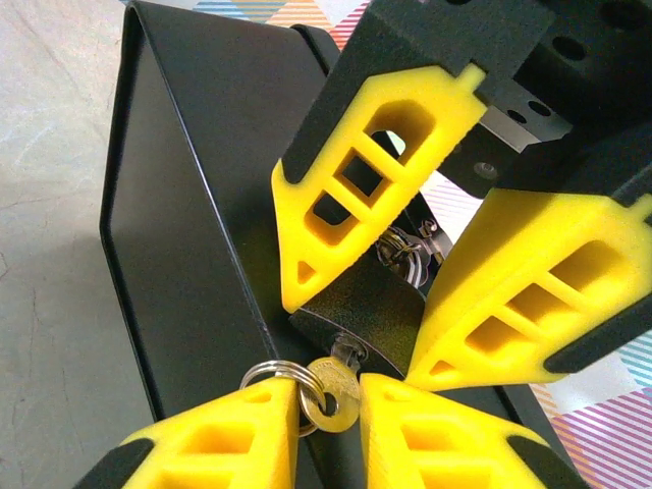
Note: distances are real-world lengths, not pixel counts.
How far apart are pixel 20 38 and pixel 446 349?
37.4 centimetres

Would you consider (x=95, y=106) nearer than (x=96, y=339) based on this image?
No

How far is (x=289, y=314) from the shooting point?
0.108m

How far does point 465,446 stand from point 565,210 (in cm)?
4.6

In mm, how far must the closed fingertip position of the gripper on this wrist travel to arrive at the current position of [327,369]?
6

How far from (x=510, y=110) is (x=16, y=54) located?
1.110ft

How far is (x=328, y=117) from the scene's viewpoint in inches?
2.79

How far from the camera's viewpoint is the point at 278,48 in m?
0.164

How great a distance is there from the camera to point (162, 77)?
0.129m

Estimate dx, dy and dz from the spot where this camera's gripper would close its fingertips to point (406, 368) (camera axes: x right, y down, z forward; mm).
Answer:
(19, -6, 2)

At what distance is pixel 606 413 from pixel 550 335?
49.9cm

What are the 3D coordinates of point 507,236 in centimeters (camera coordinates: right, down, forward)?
(4.1, -0.2, 8.7)

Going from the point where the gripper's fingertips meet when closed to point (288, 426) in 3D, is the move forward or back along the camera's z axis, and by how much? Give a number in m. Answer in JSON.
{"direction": "back", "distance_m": 0.020}

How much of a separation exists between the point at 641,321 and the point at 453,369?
3.6 cm

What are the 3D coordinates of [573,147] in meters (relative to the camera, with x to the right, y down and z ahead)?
(0.057, -0.022, 0.090)

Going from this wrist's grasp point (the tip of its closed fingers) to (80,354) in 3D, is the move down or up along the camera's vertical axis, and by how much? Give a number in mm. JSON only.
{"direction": "down", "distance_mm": 24}

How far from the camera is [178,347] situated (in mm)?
172

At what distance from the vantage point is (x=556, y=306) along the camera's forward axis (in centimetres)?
7.7

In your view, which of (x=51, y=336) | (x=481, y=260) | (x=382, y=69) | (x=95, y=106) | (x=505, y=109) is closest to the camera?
(x=382, y=69)

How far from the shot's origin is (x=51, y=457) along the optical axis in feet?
0.596

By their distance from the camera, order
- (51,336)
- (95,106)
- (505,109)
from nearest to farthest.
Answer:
(505,109), (51,336), (95,106)

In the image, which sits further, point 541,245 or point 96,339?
point 96,339

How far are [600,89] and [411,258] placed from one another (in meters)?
0.071

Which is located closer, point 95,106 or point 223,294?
point 223,294

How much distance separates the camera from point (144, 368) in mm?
232

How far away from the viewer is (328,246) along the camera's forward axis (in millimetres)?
84

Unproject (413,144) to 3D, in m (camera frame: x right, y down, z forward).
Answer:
(0.017, -0.019, 0.073)
